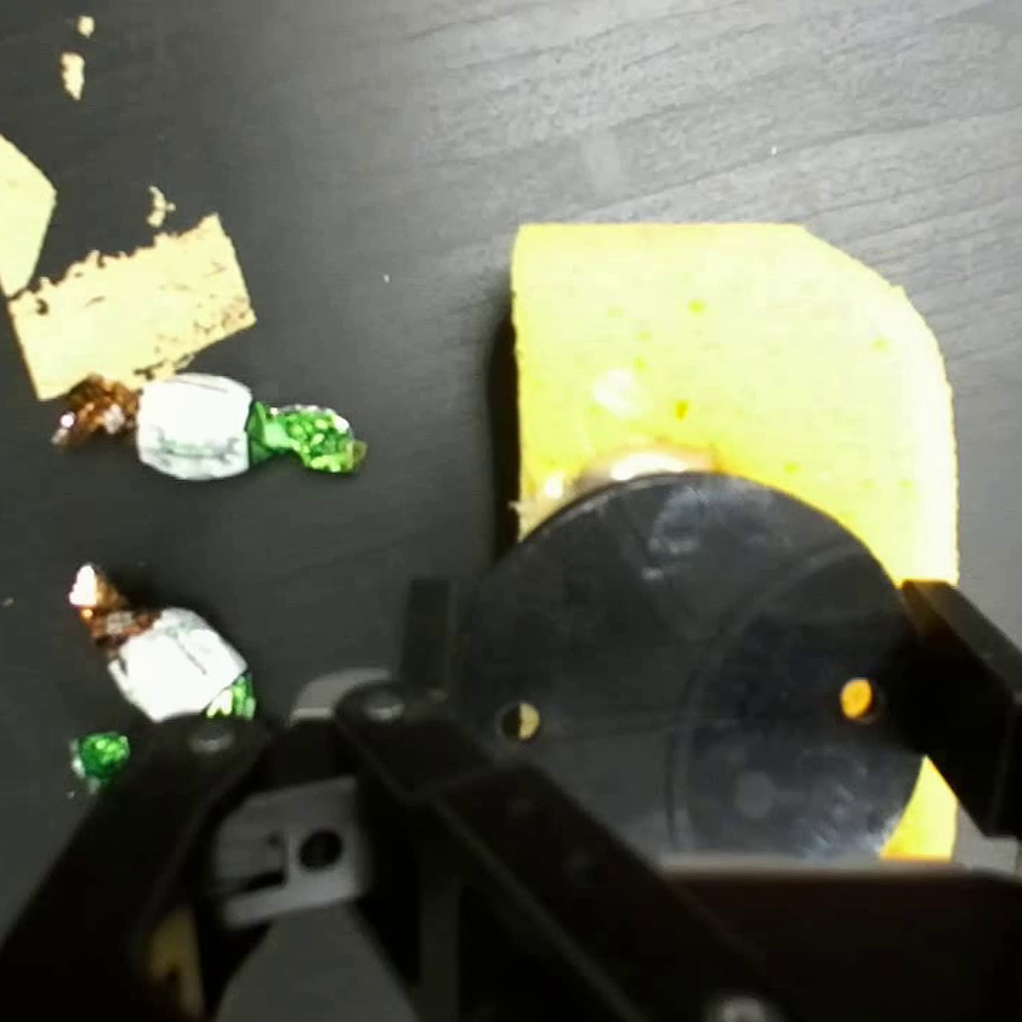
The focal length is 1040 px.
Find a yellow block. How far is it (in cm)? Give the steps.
Position in the image: (714, 338)
Opposite edges: (520, 402), (950, 402)
Size in pixels = 950 - 520 = 430 px
Physical size ≈ 7.5 cm
Distance = focal length · physical size / size in pixels = 1040 · 7.5 / 430 = 18.1 cm
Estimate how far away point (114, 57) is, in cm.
21.9
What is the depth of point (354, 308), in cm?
22.4
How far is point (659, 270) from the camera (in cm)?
18.5
